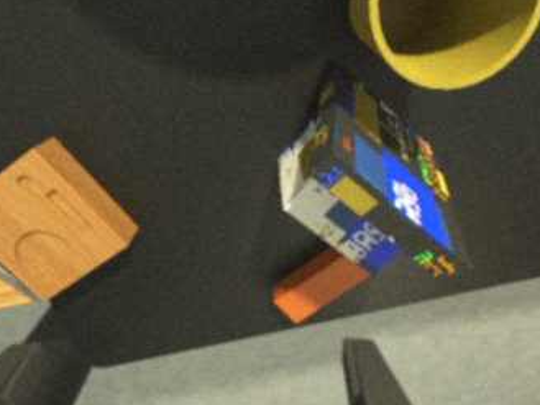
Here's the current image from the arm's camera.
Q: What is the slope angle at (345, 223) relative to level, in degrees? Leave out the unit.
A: 0
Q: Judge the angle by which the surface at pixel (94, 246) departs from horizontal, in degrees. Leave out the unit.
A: 0
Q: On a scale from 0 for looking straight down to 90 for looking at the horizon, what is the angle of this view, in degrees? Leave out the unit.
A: 24
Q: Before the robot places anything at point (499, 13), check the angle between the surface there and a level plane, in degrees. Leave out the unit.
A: 84
